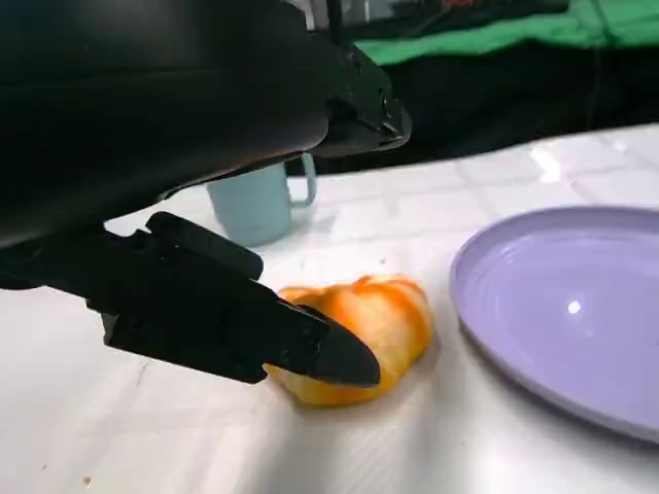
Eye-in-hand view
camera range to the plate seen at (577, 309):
25.3 centimeters
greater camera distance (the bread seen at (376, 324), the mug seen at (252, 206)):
the mug
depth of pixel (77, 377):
27.2 centimeters
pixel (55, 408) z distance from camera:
25.0 centimeters
